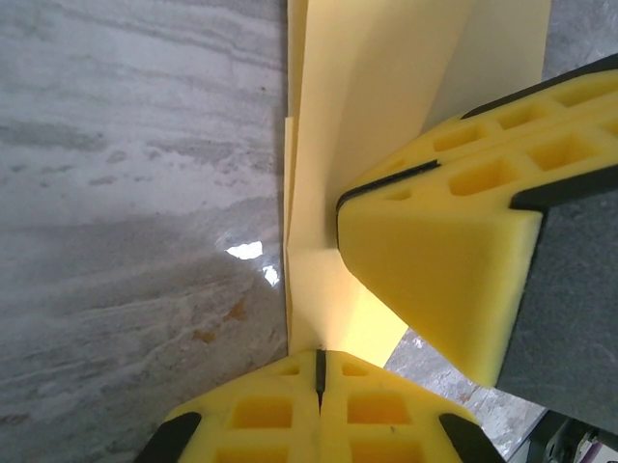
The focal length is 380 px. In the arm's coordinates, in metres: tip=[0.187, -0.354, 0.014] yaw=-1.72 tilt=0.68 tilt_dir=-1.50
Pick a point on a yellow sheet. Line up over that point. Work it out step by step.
Yellow sheet: pixel (382, 65)
Where the gripper would land: (315, 371)
Gap right in the image ≈ 0.017 m
Gap up in the image ≈ 0.070 m
Image right, in the arm's axes = (cos(yaw), sin(yaw)) = (cos(-1.72), sin(-1.72)) = (-0.149, -0.989)
Image up, in the arm's axes = (-sin(yaw), cos(yaw)) = (0.989, -0.149)
Move = gap right × image right + gap up × image up = 0.017 × (-0.149, -0.989) + 0.070 × (0.989, -0.149) = (0.067, -0.027) m
Goal = tip + move = (0.187, -0.354) + (0.067, -0.027) = (0.254, -0.381) m
Distance to move = √(0.067² + (-0.027)²) = 0.072 m
Lined up to begin with (within 0.02 m)? 0.072 ≥ 0.02, so no
